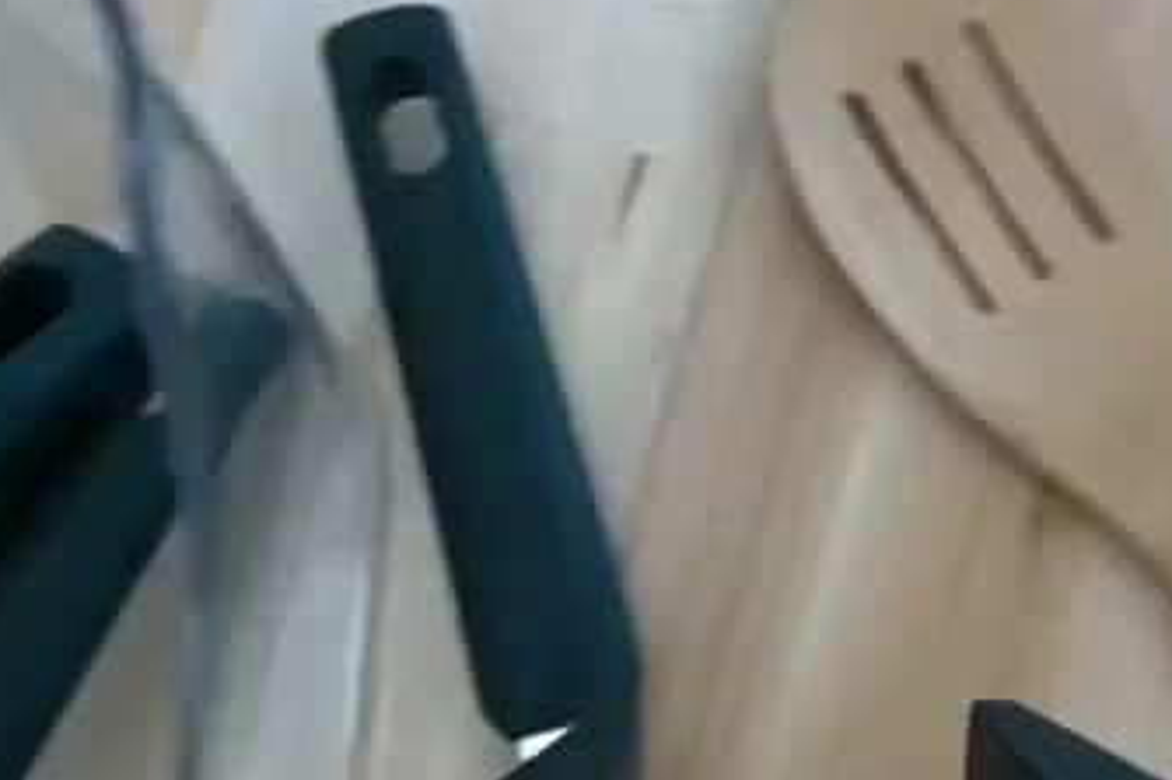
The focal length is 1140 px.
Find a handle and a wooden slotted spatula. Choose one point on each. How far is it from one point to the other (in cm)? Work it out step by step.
Handle: at (509, 477), depth ≈ 17.9 cm
Wooden slotted spatula: at (981, 194), depth ≈ 19.5 cm
Offset in the image plane ≈ 9.3 cm
Depth offset = 19.5 − 17.9 = 1.6 cm
Distance = √(offset in the image plane² + depth offset²) = √(9.3² + 1.6²) = 9.4 cm
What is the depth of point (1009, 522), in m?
0.195
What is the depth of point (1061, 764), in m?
0.088
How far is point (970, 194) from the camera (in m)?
0.195
